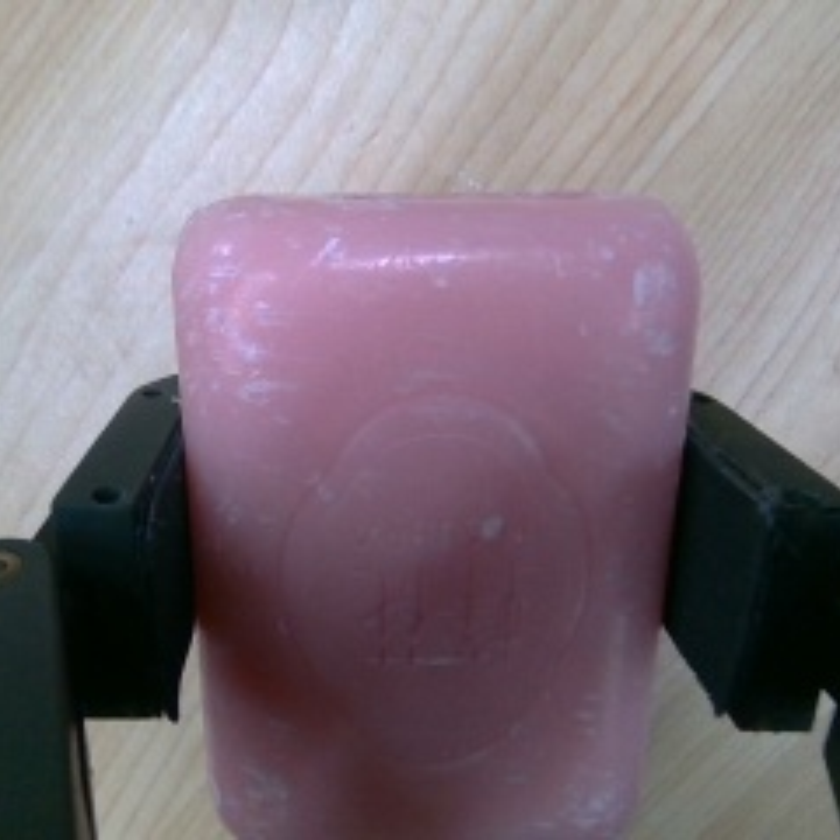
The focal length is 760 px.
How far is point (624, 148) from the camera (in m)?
0.132
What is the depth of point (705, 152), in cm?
13.2
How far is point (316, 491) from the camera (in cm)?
7.5
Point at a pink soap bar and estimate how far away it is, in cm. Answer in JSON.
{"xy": [435, 341], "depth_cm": 7.2}
